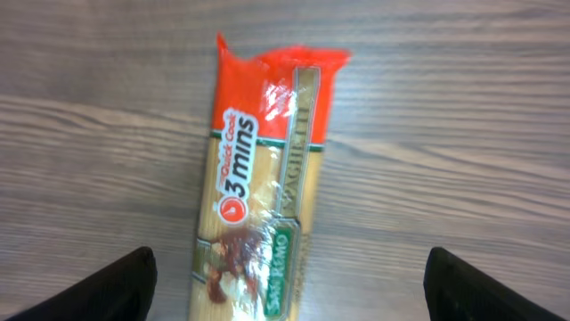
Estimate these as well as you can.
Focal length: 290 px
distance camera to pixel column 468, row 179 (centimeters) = 24
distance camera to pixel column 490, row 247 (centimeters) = 25
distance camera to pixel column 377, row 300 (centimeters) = 24
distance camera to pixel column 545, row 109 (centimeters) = 24
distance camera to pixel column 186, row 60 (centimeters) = 22
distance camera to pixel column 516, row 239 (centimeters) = 25
